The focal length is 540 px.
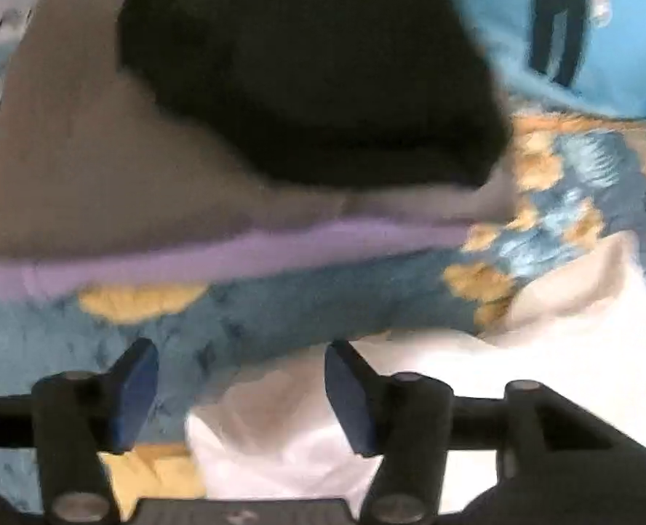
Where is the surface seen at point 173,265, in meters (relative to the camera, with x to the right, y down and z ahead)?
(-0.072, 0.002, 0.258)

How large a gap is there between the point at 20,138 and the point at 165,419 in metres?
0.153

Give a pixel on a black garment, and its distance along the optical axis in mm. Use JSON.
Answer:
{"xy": [309, 63], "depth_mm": 193}

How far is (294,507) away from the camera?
0.061 metres

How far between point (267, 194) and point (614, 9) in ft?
1.192

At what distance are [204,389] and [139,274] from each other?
64 mm

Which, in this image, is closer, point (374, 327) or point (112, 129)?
point (112, 129)

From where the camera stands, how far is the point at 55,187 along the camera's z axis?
22.0cm

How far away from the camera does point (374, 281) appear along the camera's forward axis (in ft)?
0.972

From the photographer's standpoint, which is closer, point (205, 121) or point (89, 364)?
point (205, 121)

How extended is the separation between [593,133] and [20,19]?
0.516m

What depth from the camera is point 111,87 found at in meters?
0.247

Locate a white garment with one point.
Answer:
[556,381]

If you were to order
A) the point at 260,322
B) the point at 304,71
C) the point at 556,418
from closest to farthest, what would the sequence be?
the point at 556,418 < the point at 304,71 < the point at 260,322

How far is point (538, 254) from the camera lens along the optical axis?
0.327m

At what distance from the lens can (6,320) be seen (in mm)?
262

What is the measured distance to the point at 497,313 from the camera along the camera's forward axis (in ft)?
0.970

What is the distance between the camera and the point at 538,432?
0.081 m

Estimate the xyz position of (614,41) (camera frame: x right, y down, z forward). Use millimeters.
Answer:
(257, -181, 395)
